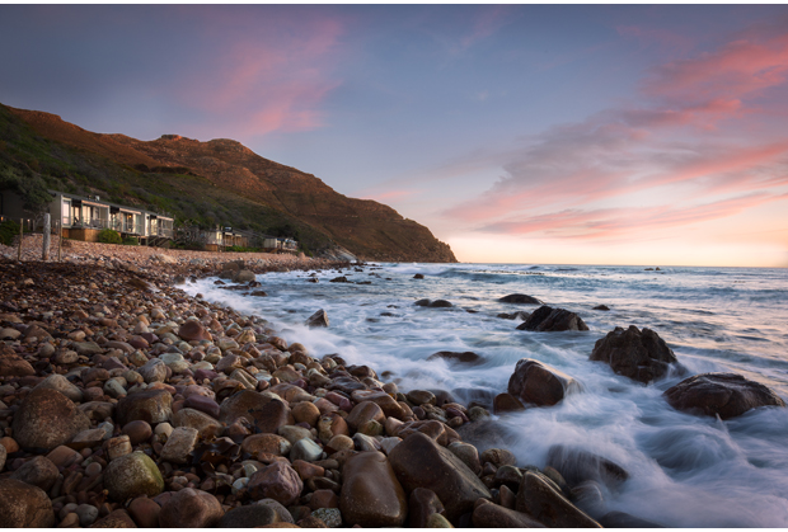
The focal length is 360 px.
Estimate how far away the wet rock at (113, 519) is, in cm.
177.1
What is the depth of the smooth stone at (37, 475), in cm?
195.0
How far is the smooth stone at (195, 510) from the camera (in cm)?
190.1
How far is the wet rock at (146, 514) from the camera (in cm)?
191.1
